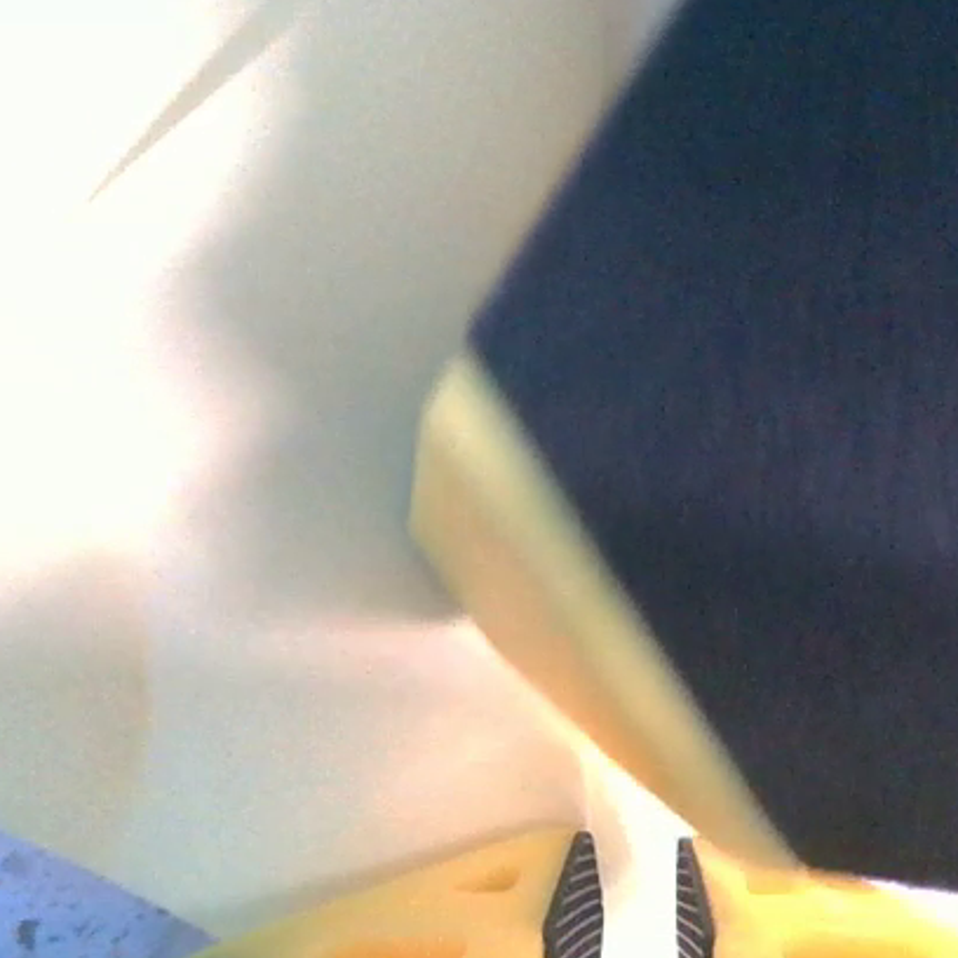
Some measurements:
distance, fingertips to the paper at x=221, y=451 (inches):
2.2
